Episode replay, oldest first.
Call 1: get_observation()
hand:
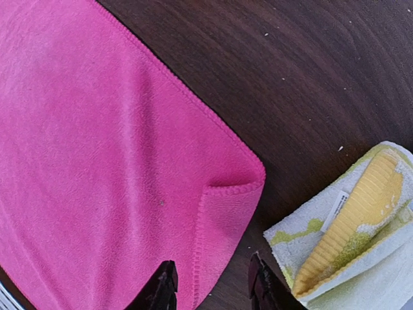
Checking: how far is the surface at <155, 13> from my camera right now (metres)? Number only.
0.146
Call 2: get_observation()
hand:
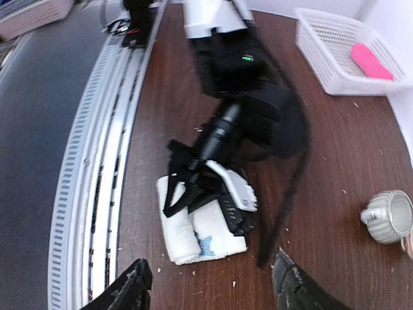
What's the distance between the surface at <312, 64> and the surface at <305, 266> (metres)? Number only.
0.468
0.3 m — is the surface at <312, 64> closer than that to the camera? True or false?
false
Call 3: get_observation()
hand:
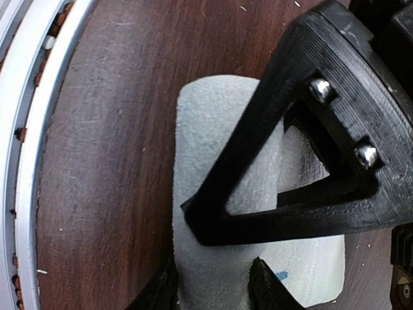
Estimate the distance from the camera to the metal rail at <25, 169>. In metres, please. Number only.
0.084
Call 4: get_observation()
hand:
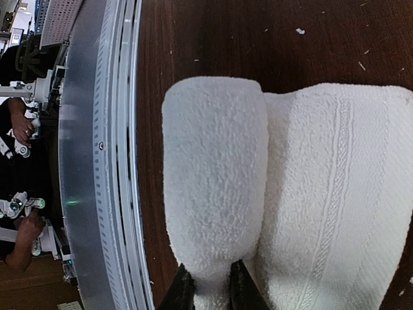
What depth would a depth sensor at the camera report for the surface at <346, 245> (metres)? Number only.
0.068
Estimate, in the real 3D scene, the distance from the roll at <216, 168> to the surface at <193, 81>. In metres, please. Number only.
0.032
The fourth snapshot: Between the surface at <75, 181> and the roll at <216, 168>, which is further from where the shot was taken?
surface at <75, 181>
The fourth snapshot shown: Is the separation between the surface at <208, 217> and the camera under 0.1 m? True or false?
true
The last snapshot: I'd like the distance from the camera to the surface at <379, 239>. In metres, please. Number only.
0.060
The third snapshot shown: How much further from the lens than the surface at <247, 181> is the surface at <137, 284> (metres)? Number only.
0.030
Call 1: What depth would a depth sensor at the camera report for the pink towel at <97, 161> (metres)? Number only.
0.152
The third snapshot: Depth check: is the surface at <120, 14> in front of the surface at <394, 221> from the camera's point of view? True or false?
false
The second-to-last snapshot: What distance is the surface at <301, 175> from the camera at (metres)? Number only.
0.122
